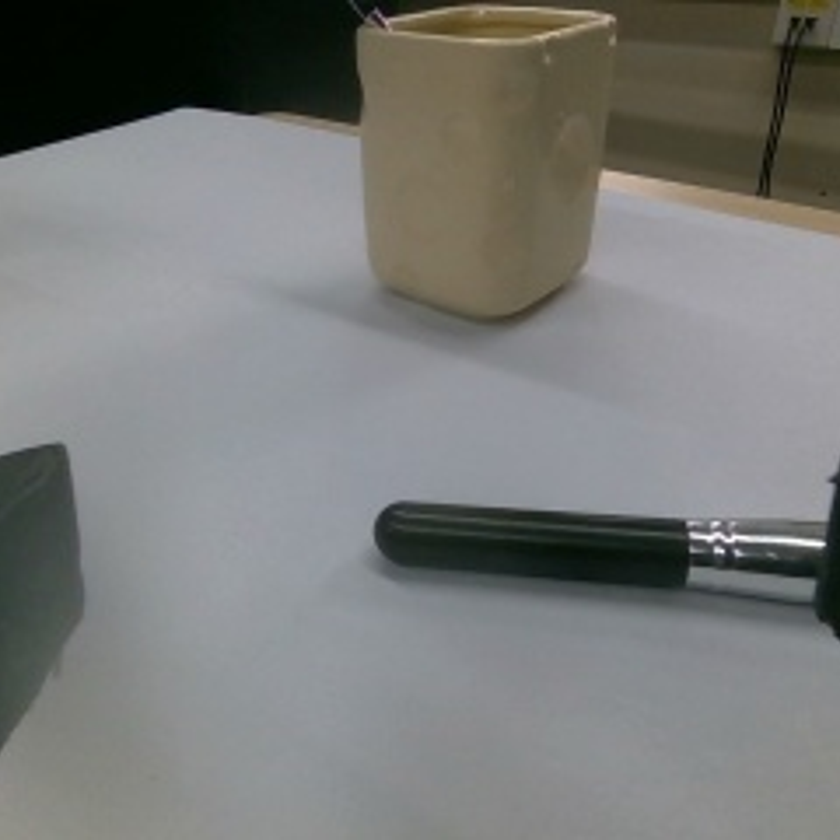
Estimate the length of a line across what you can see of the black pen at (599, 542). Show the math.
Physical span ≈ 1.6 cm
Opposite edges: (598, 580), (601, 517)
Span in pixels = √((601 − 598)² + (580 − 517)²) = 63 px
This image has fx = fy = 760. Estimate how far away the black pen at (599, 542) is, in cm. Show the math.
Distance from the camera = focal length × physical span ÷ span in pixels = 760 × 1.6 ÷ 63 = 19.3 cm
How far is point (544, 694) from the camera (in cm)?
17.2
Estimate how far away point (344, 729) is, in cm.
16.7
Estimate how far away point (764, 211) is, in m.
0.466
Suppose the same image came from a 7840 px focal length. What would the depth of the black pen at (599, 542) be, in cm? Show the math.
Distance from the camera = focal length × physical span ÷ span in pixels = 7840 × 1.6 ÷ 63 = 199.1 cm
